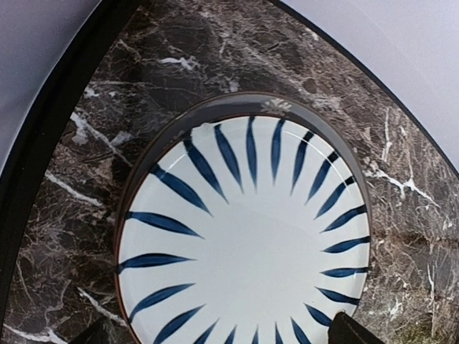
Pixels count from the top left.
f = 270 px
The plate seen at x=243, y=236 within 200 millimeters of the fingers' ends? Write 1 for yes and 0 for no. 1
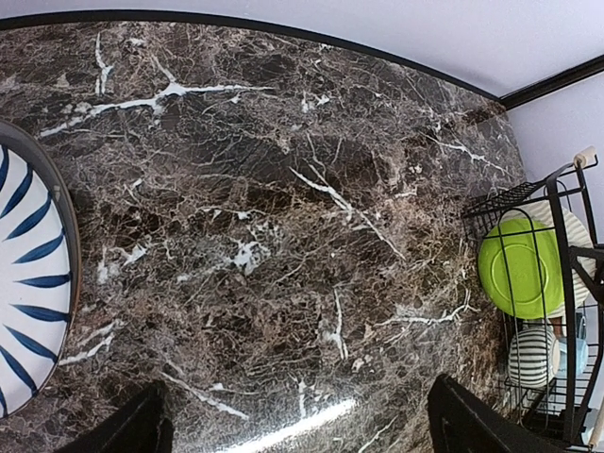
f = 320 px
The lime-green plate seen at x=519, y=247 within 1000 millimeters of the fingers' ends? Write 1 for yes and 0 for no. 1
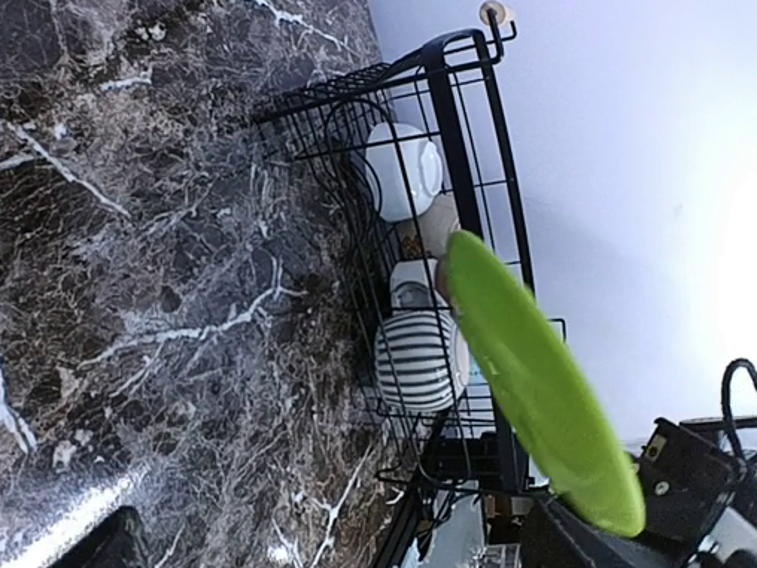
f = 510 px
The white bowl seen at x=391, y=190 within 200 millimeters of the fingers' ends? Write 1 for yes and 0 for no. 0
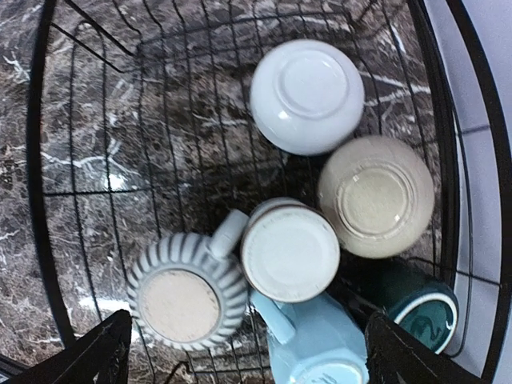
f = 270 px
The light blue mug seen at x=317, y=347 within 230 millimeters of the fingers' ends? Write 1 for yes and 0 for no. 1
